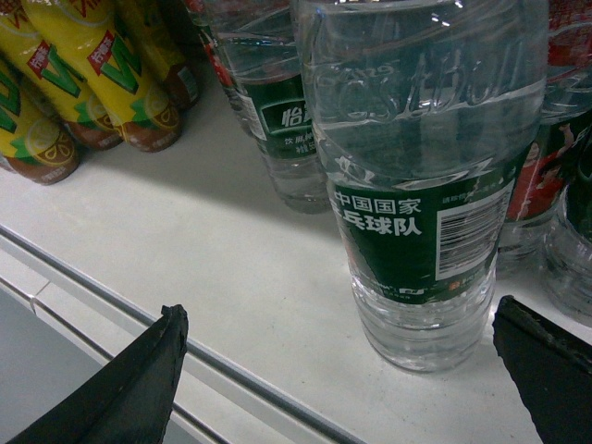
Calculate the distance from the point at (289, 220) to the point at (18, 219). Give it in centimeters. 29.9 cm
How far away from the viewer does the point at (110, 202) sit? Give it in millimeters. 360 mm
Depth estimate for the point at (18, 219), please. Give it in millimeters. 379 mm
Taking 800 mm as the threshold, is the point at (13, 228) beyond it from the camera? Nope
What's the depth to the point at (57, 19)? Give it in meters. 0.286 m
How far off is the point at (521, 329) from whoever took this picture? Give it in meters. 0.087 m
